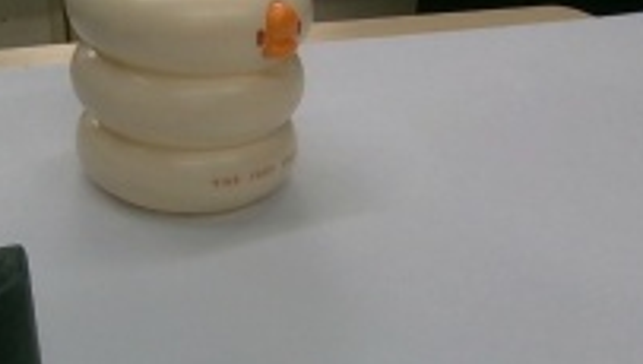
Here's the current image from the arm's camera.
Operator: Does the point at (432, 52) lie farther from the camera than the point at (30, 216)?
Robot: yes
Operator: Does the point at (239, 87) lie farther from the camera than the point at (251, 352)?
Robot: yes
Operator: How far from the camera would you say the point at (267, 20) is (cm)? Roughly is fine. Just the number.
Robot: 27
Operator: Tell me the distance from the camera to the point at (163, 229). Give it in cm. Roughly is fine. Just the number.
Robot: 30
